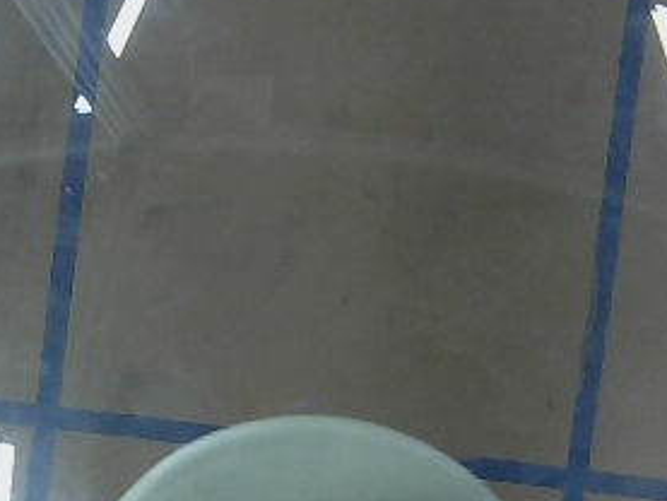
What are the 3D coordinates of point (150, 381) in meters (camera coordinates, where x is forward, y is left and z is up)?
(0.430, 0.072, -0.051)

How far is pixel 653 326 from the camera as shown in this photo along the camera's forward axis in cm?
49.0

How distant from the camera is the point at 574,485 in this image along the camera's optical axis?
490mm

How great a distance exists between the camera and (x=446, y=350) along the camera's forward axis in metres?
0.471

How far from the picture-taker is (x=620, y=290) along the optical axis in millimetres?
487

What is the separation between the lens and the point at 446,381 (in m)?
0.474

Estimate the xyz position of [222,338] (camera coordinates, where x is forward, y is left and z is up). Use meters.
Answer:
(0.434, 0.043, -0.035)

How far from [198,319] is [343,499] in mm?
283

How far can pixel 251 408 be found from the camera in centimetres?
44.5

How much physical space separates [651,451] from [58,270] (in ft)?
0.865

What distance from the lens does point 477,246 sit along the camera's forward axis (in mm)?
463

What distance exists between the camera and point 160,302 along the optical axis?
417 millimetres

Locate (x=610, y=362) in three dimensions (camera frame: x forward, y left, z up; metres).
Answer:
(0.491, -0.119, -0.049)

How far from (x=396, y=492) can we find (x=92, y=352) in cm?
29.4

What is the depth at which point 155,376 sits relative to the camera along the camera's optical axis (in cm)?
43.0
